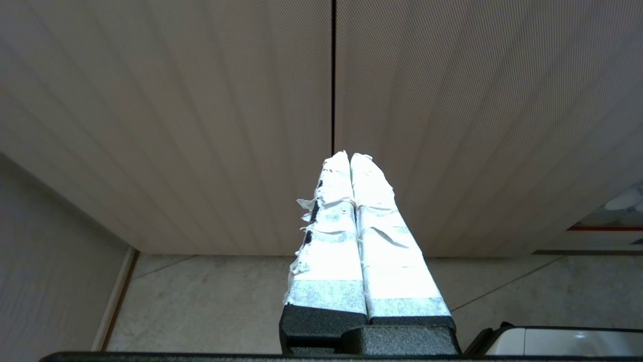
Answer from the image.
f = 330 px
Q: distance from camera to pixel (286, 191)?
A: 18.4 in
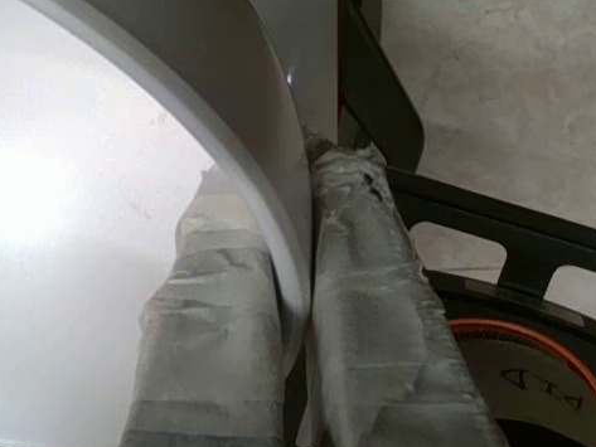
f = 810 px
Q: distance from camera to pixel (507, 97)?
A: 28.9 in
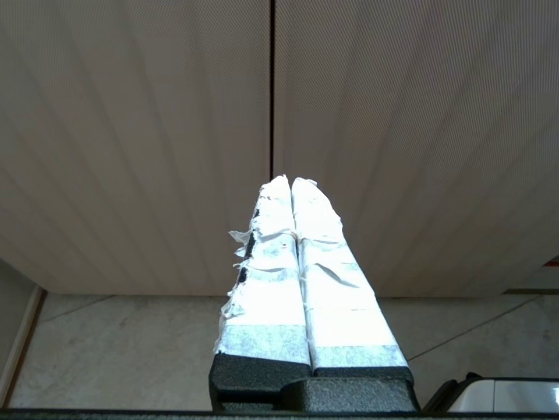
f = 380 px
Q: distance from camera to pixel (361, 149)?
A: 14.0 in
